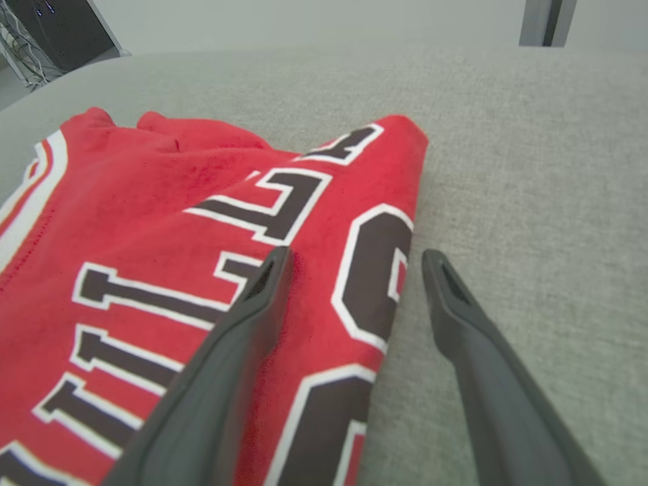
the lettering at <308, 202> depth (from camera): 11 cm.
range the point at <310, 311> to the lettering at <308, 202>: 3 cm.
the point at <127, 302> depth value: 10 cm.
the garment at <132, 256> to the point at <109, 143> straight line: 10 cm.
camera range to the point at <508, 332>: 10 cm.
spatial distance the point at <306, 138> to the point at <508, 332>: 15 cm.
the garment at <132, 256> depth: 11 cm.
